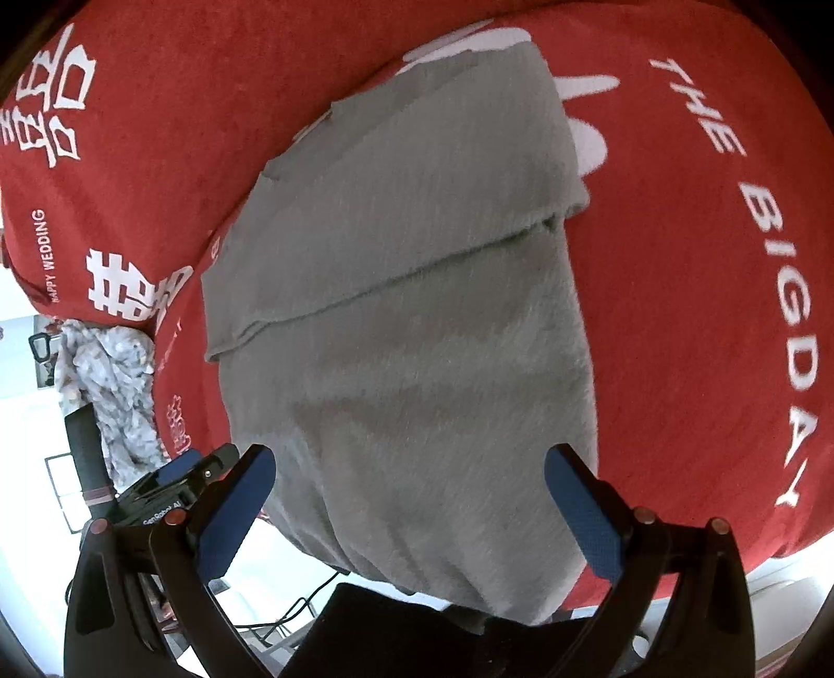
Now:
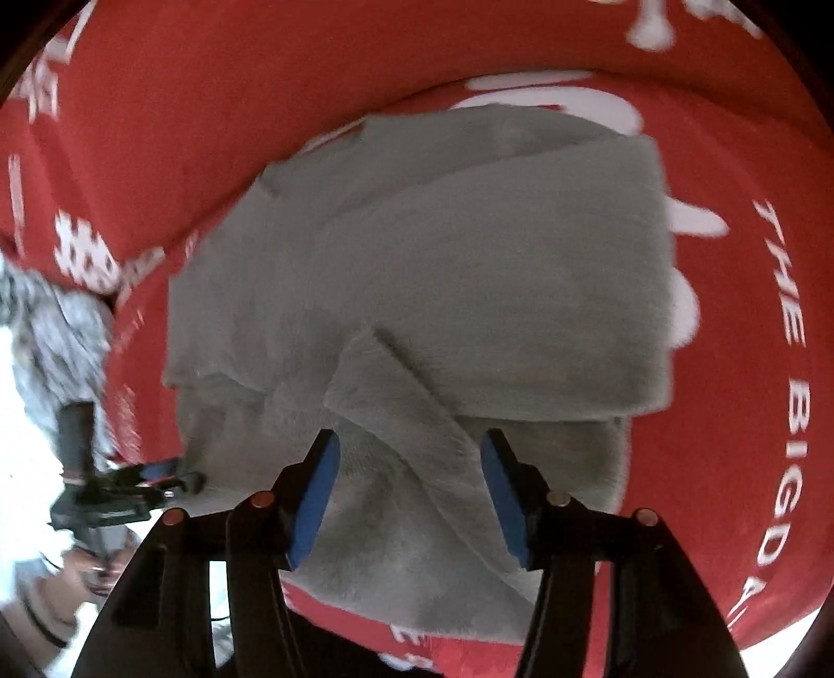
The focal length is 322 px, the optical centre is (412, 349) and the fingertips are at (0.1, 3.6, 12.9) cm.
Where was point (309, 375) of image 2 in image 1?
[315, 292]
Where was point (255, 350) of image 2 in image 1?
[276, 292]
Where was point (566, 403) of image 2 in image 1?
[499, 224]
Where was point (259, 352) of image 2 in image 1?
[280, 292]
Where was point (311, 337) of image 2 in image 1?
[315, 261]
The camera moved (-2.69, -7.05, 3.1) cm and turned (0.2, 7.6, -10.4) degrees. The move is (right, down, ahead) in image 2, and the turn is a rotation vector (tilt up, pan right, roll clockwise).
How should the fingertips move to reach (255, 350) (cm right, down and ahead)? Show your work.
Match in image 1: (276, 292)
Lens distortion: too large to triangulate
Depth by eye ≈ 21.4 cm
Right of the camera ≈ -11.4 cm
Down from the camera ≈ 0.0 cm
From the fingertips = (right, down, depth) − fingertips = (-11.4, 0.0, 21.4) − (0.1, 3.6, 12.9) = (-11.5, -3.6, 8.5) cm
Between the fingers? no
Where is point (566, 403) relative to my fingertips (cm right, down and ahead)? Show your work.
Match in image 1: (499, 224)
Lens distortion: too large to triangulate
Depth by eye ≈ 11.3 cm
Right of the camera ≈ 6.0 cm
Down from the camera ≈ 2.1 cm
From the fingertips = (right, down, depth) − fingertips = (6.0, 2.1, 11.3) − (0.1, 3.6, 12.9) = (5.9, -1.5, -1.6) cm
Between the fingers? no
